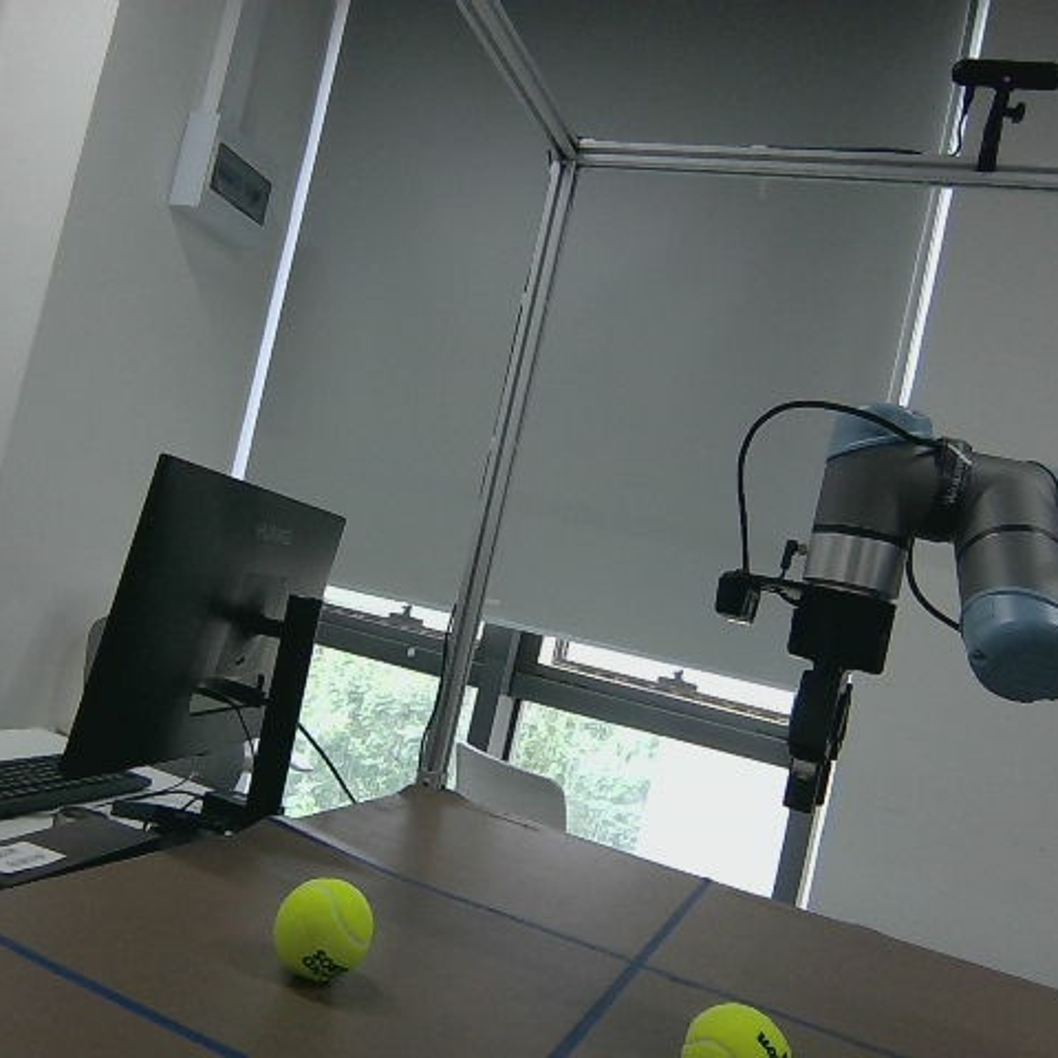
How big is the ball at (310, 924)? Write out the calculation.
True span ≈ 6.7 cm
Edges: (276, 913), (368, 944)
Span in pixels = √((368 - 276)² + (944 - 913)²) = 97 px
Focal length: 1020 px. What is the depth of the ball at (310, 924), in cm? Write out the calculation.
Distance from the camera = focal length × true span / span in pixels = 1020 × 6.7 / 97 = 70.5 cm
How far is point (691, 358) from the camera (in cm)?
258.3
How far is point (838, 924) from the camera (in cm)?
118.1
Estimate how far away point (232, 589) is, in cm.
116.8
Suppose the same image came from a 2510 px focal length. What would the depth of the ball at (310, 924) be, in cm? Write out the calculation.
Distance from the camera = focal length × true span / span in pixels = 2510 × 6.7 / 97 = 173.4 cm
